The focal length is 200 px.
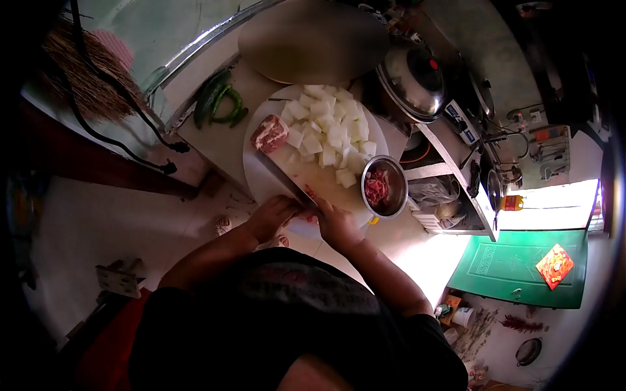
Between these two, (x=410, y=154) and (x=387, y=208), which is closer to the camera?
(x=387, y=208)

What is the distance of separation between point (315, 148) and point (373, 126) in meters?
0.219

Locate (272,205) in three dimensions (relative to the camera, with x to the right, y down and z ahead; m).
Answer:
(-0.075, 0.035, 0.383)

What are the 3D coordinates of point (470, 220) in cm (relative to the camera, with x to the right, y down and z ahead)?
(130.7, 27.1, 124.1)

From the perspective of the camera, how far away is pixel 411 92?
54.5 centimetres

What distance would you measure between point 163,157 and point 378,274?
0.607 m

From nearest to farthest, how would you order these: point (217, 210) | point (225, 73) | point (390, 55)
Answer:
point (225, 73), point (390, 55), point (217, 210)

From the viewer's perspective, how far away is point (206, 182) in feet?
3.452

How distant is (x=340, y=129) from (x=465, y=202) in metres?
1.420

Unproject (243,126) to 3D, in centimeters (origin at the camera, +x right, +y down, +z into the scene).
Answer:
(-16.3, -14.8, 44.7)

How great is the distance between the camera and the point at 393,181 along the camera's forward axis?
0.551m

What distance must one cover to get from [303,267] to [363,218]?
0.907ft

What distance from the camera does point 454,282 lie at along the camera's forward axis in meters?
1.667

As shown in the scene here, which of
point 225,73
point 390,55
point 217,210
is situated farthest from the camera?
point 217,210

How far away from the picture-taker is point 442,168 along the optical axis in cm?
94.0

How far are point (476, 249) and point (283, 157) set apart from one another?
2.483m

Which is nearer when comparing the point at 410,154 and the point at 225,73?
the point at 225,73

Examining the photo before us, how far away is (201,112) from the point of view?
391 mm

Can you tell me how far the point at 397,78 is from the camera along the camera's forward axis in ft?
1.709

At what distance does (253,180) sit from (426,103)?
60.8 centimetres

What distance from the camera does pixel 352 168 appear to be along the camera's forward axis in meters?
0.503

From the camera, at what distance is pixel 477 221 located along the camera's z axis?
1.207 meters

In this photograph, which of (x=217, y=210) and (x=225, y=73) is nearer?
(x=225, y=73)
